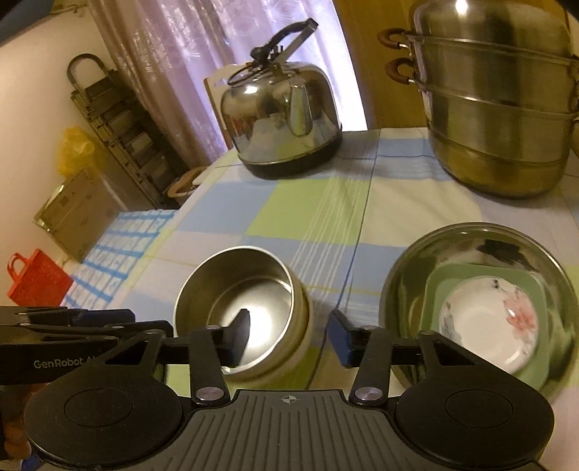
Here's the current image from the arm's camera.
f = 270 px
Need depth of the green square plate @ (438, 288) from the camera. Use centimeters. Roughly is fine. Approx. 23 cm.
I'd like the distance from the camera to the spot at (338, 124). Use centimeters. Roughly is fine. Approx. 48 cm.
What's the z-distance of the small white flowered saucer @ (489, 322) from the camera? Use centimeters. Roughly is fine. Approx. 19 cm.
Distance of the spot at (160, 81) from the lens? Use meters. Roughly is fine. Approx. 1.49 m.
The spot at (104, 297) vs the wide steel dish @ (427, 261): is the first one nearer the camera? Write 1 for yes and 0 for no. 0
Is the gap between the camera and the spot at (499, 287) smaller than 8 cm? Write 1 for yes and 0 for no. 0
